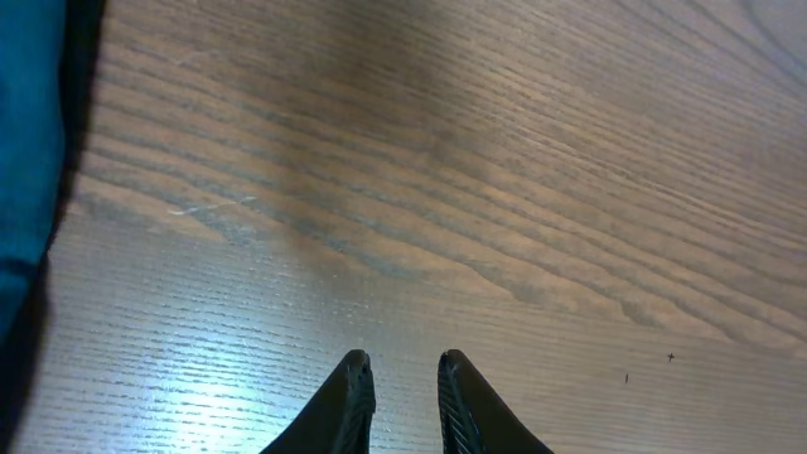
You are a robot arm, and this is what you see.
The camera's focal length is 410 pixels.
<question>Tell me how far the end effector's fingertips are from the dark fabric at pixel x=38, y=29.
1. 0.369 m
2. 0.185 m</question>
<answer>2. 0.185 m</answer>
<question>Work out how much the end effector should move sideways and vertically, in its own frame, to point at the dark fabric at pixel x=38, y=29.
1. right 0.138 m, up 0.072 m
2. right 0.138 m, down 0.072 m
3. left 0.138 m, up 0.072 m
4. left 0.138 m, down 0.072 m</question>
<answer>3. left 0.138 m, up 0.072 m</answer>
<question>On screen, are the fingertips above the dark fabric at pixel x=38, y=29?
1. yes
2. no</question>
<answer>2. no</answer>
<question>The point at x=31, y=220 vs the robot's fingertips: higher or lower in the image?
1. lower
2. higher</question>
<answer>2. higher</answer>
